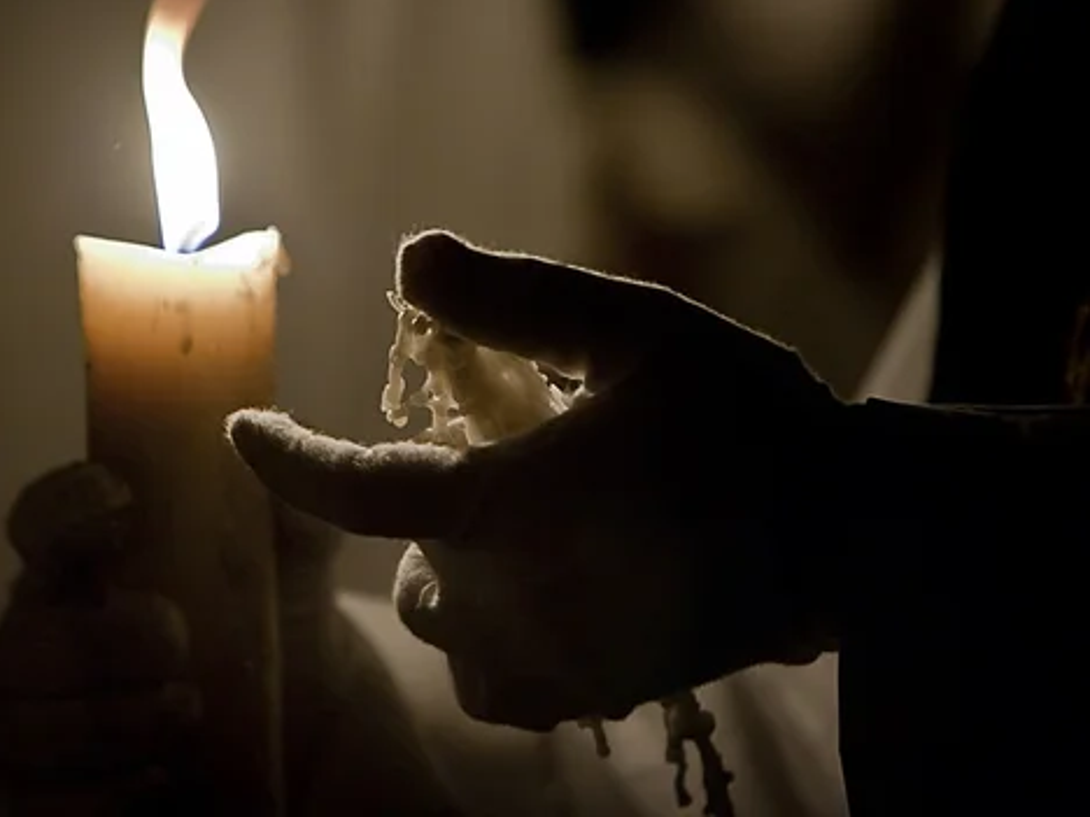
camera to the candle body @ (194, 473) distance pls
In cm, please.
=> 65.8 centimeters.
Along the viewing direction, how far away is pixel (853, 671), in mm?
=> I'd say 616 millimeters.
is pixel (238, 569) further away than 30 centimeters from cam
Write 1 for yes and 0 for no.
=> 1
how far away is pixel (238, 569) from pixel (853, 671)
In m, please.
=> approx 0.175 meters
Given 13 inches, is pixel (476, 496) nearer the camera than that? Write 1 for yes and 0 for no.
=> 0
